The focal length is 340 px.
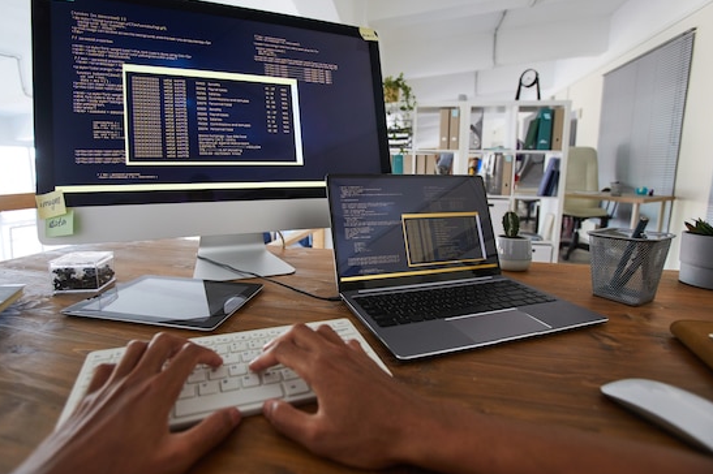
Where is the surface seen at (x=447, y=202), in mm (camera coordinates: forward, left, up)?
(693, -182, 71)

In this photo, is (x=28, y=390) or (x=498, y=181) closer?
(x=28, y=390)

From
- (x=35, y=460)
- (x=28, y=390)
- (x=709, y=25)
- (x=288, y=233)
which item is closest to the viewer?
(x=35, y=460)

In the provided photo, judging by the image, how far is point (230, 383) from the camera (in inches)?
12.5

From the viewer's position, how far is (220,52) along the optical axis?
0.62m

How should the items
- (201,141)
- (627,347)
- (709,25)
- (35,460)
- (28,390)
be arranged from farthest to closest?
1. (709,25)
2. (201,141)
3. (627,347)
4. (28,390)
5. (35,460)

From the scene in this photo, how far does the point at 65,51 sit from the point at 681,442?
906 millimetres

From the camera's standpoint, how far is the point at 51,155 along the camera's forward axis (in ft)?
1.71

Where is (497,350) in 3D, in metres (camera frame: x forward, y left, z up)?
(0.44, -0.17, -0.14)

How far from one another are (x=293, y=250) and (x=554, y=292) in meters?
0.64

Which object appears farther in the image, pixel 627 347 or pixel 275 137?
pixel 275 137

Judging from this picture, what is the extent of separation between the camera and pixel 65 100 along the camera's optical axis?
0.53m

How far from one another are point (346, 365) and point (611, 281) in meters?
0.58

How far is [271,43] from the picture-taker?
2.17ft

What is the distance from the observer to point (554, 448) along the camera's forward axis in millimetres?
254

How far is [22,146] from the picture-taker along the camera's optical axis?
7648 mm

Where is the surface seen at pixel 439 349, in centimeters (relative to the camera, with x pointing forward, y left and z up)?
(41, -10, -13)

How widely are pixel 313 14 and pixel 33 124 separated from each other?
2.53 m

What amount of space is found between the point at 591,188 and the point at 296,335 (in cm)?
446

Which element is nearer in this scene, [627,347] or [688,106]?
[627,347]

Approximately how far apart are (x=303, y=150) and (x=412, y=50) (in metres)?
4.86

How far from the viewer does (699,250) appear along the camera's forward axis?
717 millimetres

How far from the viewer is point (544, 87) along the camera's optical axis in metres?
6.39
